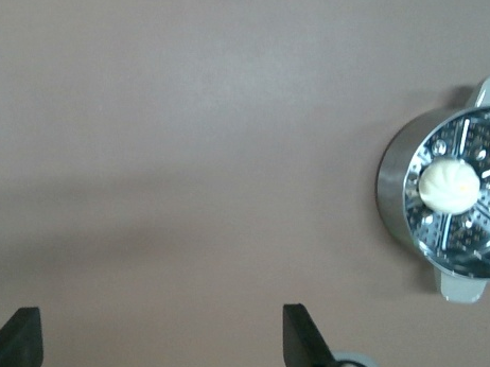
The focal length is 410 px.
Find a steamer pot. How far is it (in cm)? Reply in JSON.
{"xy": [398, 182], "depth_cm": 55.7}
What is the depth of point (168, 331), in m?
0.63
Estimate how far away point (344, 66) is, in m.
0.59
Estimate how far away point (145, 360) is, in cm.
63.5
